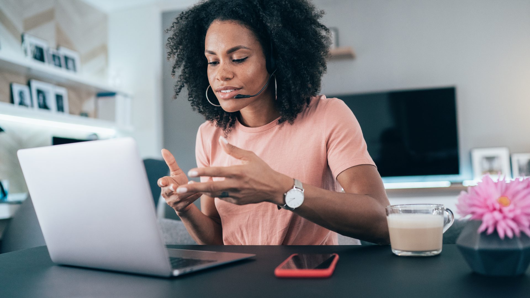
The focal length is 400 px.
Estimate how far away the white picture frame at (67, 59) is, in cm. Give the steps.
Opposite edges: (59, 47), (79, 71)
Actual span ≈ 27.5 cm
Span in the image = √((79 - 59)² + (71 - 47)²) = 31 px
Distance from the camera = focal length × actual span / span in the image = 400 × 27.5 / 31 = 354.8 cm
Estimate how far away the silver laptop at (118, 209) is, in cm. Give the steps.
Opposite edges: (18, 151), (253, 255)
Actual span ≈ 38.3 cm
Span in the image = √((253 - 18)² + (255 - 151)²) = 257 px
Distance from the camera = focal length × actual span / span in the image = 400 × 38.3 / 257 = 59.6 cm
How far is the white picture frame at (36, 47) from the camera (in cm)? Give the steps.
Opposite edges: (23, 33), (47, 62)
Actual span ≈ 29.3 cm
Span in the image = √((47 - 23)² + (62 - 33)²) = 38 px
Distance from the camera = focal length × actual span / span in the image = 400 × 29.3 / 38 = 308.4 cm
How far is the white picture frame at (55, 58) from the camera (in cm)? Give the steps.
Opposite edges: (55, 48), (55, 66)
Actual span ≈ 14.3 cm
Span in the image = 66 - 48 = 18 px
Distance from the camera = focal length × actual span / span in the image = 400 × 14.3 / 18 = 317.8 cm
